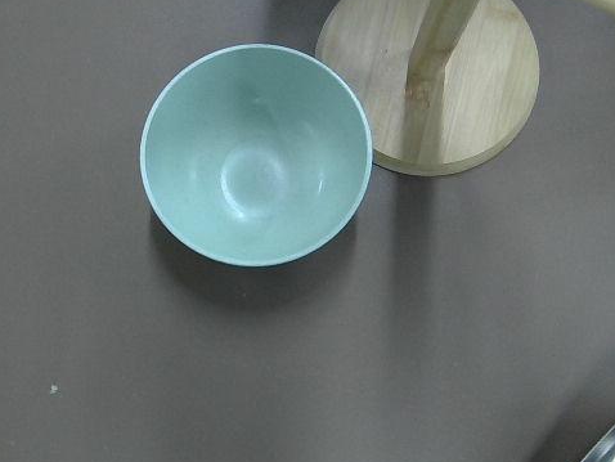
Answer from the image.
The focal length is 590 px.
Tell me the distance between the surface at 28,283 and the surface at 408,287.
About 9.7 in
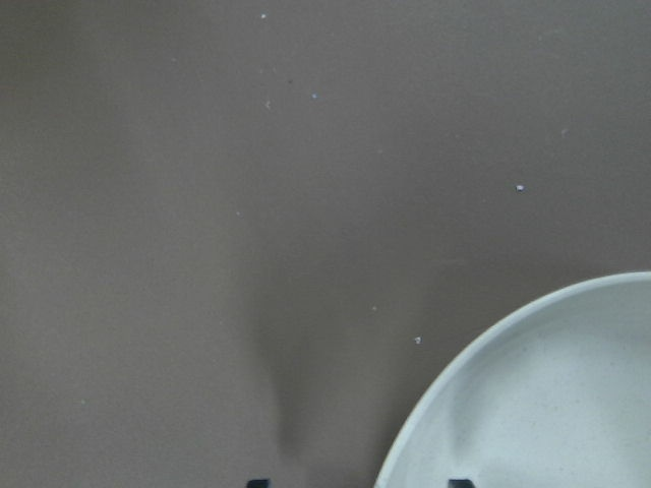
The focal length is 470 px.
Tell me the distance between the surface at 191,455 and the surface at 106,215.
About 3.6 in
